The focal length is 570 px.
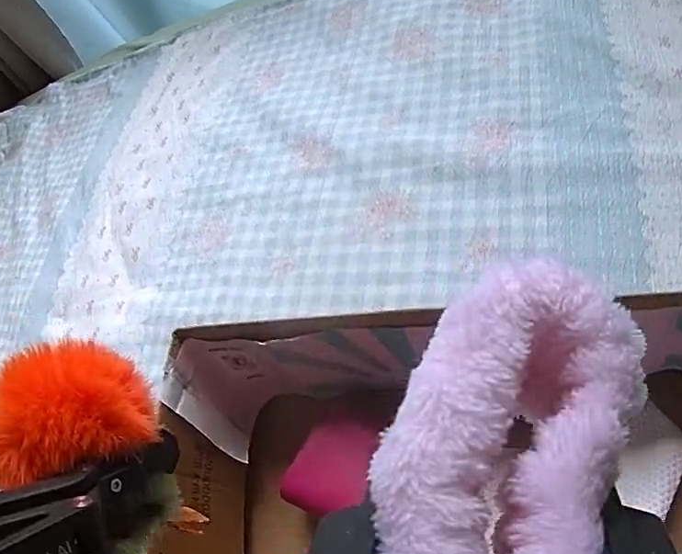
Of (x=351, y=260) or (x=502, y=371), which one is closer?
(x=502, y=371)

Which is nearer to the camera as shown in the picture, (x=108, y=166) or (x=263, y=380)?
(x=263, y=380)

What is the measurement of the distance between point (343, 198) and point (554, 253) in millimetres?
184

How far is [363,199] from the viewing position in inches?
18.27

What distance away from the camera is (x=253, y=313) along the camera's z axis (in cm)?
45.3

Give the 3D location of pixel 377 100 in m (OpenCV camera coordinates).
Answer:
(0.029, -0.166, 0.518)

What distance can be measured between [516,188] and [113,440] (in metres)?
0.33

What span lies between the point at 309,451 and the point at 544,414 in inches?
9.84

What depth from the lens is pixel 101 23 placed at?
1.11 meters

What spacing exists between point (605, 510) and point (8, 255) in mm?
808

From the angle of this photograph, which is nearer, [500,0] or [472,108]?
[472,108]

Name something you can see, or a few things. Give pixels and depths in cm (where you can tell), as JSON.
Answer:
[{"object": "blue checked quilt", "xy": [394, 155], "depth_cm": 47.0}, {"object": "pink fluffy band", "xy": [514, 477]}, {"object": "pom-pom", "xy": [63, 399], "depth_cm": 17.7}]

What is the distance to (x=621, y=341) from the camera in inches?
3.78

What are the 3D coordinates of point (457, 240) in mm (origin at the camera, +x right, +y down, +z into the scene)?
(85, -27, 409)

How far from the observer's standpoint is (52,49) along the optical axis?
0.98 m

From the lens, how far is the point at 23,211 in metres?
0.74

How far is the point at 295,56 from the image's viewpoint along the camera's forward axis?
24.15 inches

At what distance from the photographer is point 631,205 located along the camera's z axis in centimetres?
36.4
